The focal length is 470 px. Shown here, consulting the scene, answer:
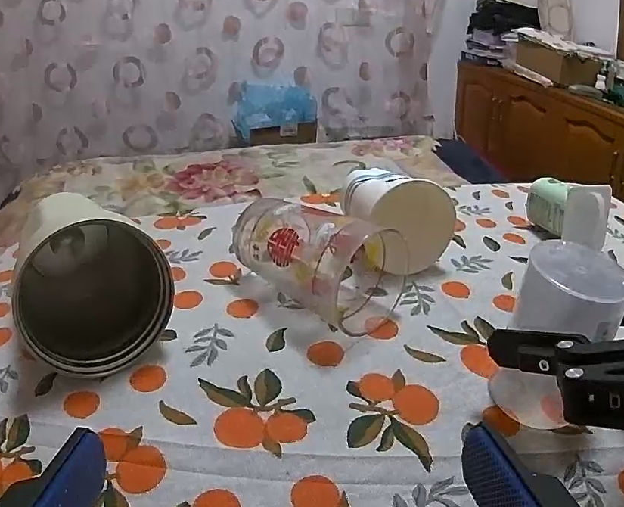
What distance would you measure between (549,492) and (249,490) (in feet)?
0.46

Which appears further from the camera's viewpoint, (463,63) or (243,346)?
(463,63)

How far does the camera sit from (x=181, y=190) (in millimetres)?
1223

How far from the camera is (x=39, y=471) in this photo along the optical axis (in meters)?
0.18

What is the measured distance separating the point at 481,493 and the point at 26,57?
228.8 cm

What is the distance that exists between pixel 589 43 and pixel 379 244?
2202mm

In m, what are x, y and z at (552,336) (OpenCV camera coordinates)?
(0.106, 0.034, 0.183)

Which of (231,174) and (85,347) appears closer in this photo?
(85,347)

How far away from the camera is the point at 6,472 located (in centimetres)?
17.6

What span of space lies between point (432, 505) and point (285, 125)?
1.98 meters

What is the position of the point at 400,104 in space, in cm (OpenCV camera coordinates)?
(44.5, -75.3, 222.9)

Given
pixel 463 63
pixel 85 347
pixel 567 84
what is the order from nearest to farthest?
pixel 85 347 < pixel 567 84 < pixel 463 63

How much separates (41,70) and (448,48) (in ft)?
6.50

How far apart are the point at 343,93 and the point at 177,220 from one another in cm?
192.7

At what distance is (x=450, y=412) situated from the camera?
22.2cm

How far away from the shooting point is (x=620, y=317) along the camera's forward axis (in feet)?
0.58

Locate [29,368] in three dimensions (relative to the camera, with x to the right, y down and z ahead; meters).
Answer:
(-0.174, 0.067, 0.243)

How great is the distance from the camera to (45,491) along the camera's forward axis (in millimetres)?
74

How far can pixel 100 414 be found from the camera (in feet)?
0.71

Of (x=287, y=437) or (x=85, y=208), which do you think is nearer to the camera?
(x=287, y=437)

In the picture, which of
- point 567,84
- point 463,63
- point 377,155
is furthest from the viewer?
point 463,63

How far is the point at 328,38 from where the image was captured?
2.04 metres

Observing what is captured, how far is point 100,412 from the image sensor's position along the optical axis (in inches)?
8.54
